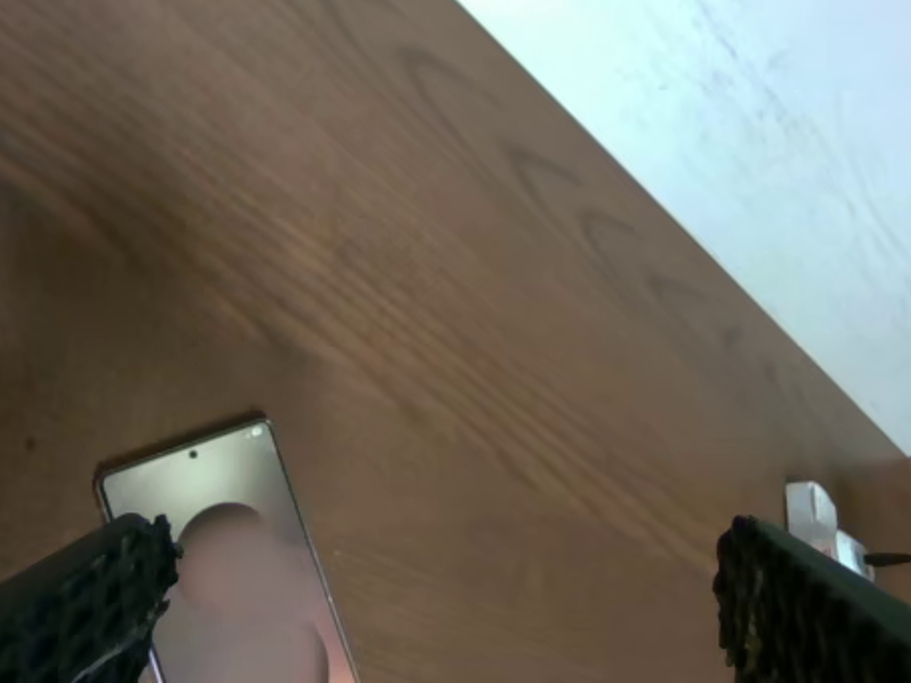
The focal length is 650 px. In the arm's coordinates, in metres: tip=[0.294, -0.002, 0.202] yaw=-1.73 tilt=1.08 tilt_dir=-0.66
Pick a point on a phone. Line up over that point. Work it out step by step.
Phone: at (249, 629)
Spot straight below the gripper: (61, 589)
Error right in the picture ≈ 0.073 m
Error up in the picture ≈ -0.013 m
Picture right, in the arm's axes = (cos(yaw), sin(yaw)) = (cos(-1.73), sin(-1.73)) = (-0.159, -0.987)
Picture up, in the arm's axes = (-sin(yaw), cos(yaw)) = (0.987, -0.159)
Move = error right * picture right + error up * picture up = 0.073 * (-0.159, -0.987) + (-0.013) * (0.987, -0.159) = (-0.024, -0.070) m
Goal = tip + move = (0.294, -0.002) + (-0.024, -0.070) = (0.270, -0.072) m
Distance to move = sqrt((-0.024)^2 + (-0.070)^2) = 0.074 m
Lined up to begin with (within 0.02 m)? 0.074 >= 0.02, so no
